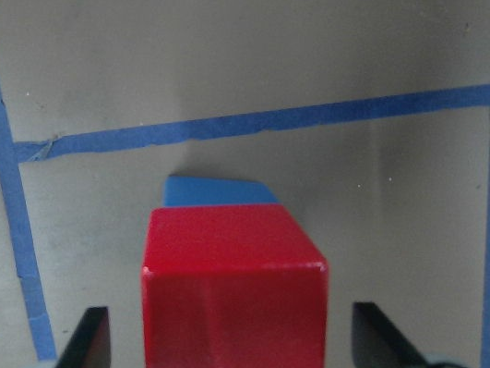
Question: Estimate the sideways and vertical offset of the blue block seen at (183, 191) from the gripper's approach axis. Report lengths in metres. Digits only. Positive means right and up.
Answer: (-0.018, 0.042)

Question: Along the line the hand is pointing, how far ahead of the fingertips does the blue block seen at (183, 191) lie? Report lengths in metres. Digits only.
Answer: 0.025

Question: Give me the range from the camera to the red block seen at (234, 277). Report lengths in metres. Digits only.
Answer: 0.110

